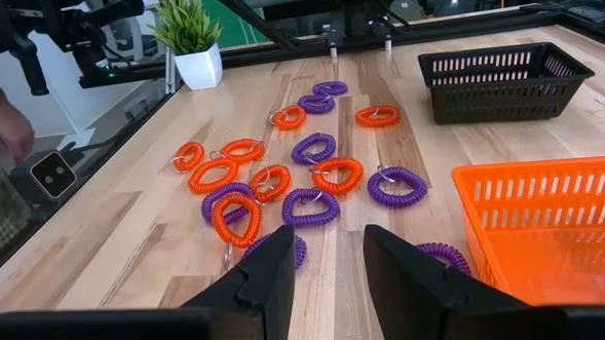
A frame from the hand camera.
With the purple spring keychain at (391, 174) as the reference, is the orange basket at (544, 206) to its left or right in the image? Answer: Right
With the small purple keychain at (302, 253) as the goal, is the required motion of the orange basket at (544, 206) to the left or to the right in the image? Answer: Left
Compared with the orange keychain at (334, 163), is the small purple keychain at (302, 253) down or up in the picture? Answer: Down
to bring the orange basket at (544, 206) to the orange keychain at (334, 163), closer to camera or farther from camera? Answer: Farther
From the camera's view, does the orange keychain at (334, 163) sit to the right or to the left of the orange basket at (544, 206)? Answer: Left
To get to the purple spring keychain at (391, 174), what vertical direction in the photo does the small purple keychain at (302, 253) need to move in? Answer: Up
